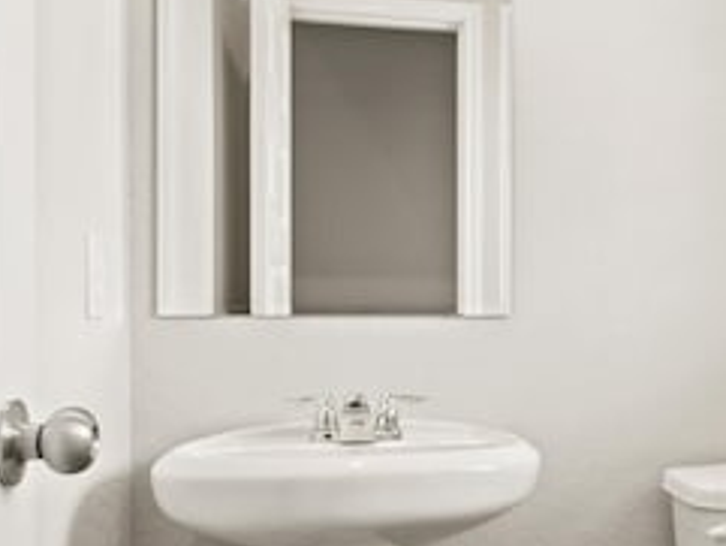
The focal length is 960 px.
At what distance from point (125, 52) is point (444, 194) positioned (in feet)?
1.91

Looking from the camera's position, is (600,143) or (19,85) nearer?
(19,85)

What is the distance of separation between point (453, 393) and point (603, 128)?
1.90ft

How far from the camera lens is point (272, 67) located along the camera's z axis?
5.96 feet

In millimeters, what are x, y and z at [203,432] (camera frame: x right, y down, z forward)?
(-266, 282, 1751)

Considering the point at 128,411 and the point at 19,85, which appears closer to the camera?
the point at 19,85

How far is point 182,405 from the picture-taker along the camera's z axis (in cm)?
176

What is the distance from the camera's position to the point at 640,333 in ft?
5.81

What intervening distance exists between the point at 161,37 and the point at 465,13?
533mm

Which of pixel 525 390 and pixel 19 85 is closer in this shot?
pixel 19 85

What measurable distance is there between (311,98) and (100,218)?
45 cm

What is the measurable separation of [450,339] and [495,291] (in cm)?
12

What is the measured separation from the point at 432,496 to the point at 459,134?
78cm

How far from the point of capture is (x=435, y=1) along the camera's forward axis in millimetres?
1820

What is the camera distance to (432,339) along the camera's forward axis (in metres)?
1.77

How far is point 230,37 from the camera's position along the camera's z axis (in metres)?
1.81

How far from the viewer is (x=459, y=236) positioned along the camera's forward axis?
1.79m

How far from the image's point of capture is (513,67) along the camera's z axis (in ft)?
5.93

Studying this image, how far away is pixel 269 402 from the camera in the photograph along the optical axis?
1.76 m

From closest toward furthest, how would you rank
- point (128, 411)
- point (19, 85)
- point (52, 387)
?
point (19, 85) → point (52, 387) → point (128, 411)

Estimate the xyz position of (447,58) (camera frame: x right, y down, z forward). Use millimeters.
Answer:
(165, -392, 1817)

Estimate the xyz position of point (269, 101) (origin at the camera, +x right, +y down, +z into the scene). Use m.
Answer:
(-0.15, -0.30, 1.81)

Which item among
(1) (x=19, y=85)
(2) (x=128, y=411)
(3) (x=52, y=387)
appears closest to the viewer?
(1) (x=19, y=85)
